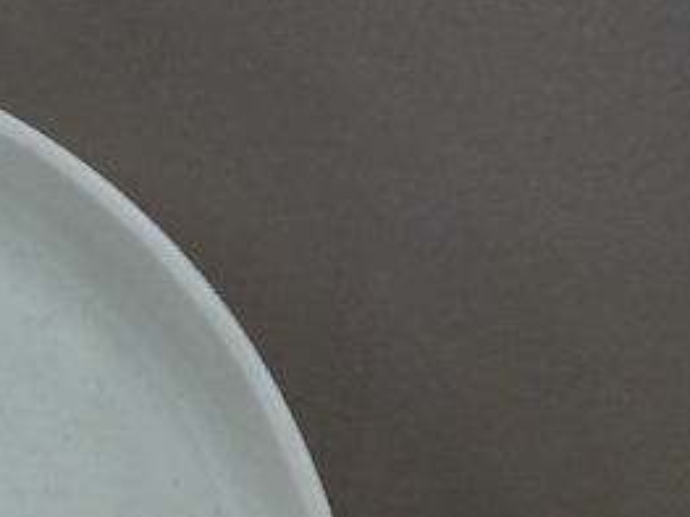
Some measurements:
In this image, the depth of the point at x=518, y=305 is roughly 7.6 inches.
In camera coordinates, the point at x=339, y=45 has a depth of 7.7 inches.
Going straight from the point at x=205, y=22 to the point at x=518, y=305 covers 2.7 inches.
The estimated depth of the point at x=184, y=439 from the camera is 7.5 inches.
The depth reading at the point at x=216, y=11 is 7.8 inches.
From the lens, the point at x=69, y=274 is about 7.6 inches away.
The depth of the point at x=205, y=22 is 7.8 inches.
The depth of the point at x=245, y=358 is 7.2 inches.
